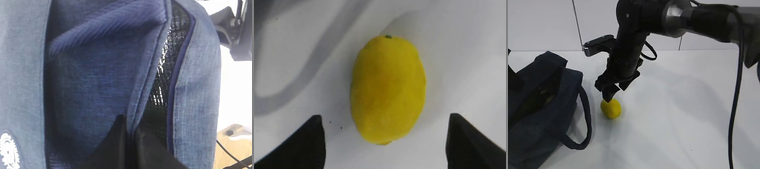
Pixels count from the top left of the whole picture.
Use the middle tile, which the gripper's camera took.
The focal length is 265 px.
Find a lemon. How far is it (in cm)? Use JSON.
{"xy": [387, 89], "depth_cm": 16.2}
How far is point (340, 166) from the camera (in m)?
0.231
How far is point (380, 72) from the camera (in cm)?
16.3
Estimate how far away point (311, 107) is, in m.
0.221
